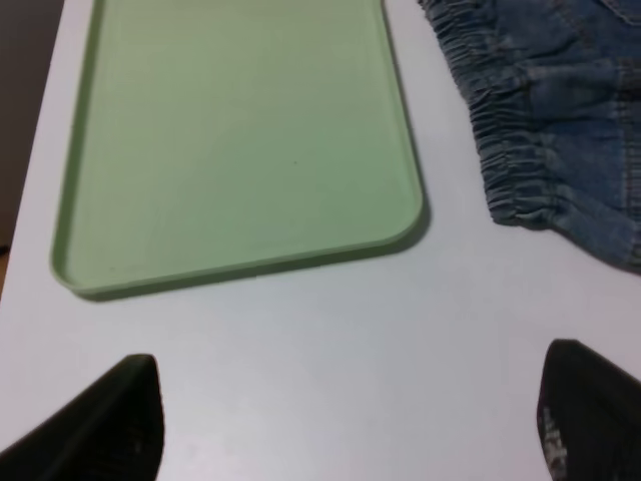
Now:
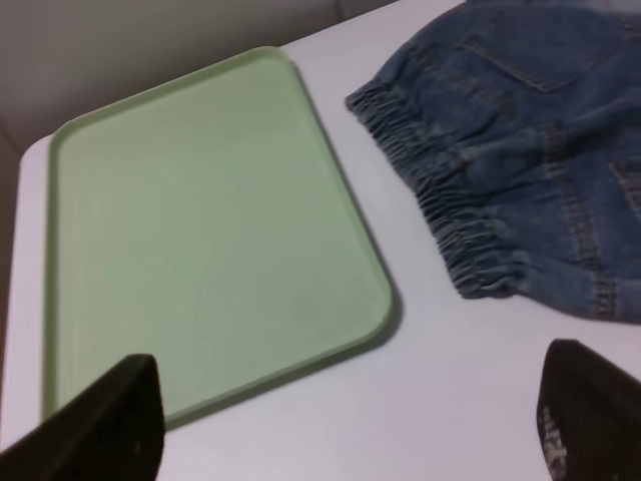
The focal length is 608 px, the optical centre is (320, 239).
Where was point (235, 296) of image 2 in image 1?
[263, 173]
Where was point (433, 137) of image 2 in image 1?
[502, 49]
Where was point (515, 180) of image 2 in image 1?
[578, 112]
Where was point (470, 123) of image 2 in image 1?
[544, 42]
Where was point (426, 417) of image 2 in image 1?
[432, 328]
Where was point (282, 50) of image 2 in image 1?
out of view
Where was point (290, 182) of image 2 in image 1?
[340, 68]
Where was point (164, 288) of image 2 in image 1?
[192, 150]
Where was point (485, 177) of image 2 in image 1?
[547, 102]
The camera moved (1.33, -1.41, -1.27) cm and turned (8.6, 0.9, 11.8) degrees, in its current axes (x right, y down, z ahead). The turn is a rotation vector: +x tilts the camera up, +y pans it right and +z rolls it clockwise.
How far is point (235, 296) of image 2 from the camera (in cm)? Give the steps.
Same point in image 1: (263, 173)
Lens distortion: small
Corrected for the turn = (263, 173) rotated by (-8.6, -0.9, -11.8) degrees = (251, 278)
Shift in y = 278 − 296 = -18 px
Pixels from centre = 278 − 239 = 39 px
Depth = (focal length × move down − pixels from centre × move ahead) / shift = (608 × (-1.41) − 39 × (-1.27)) / (-18) = (-857.28 − (-49.53)) / (-18) = -807.75 / (-18) = 44.9 cm
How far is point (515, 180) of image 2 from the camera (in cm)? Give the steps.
Same point in image 1: (578, 112)
Lens distortion: small
Corrected for the turn = (578, 112) rotated by (-8.6, -0.9, -11.8) degrees = (539, 158)
Shift in x = 539 − 515 = 24 px
Pixels from centre = 539 − 320 = 219 px
Depth = (focal length × move right − pixels from centre × move ahead) / shift = (608 × 1.33 − 219 × (-1.27)) / 24 = (808.64 − (-278.13)) / 24 = 1086.77 / 24 = 45.3 cm
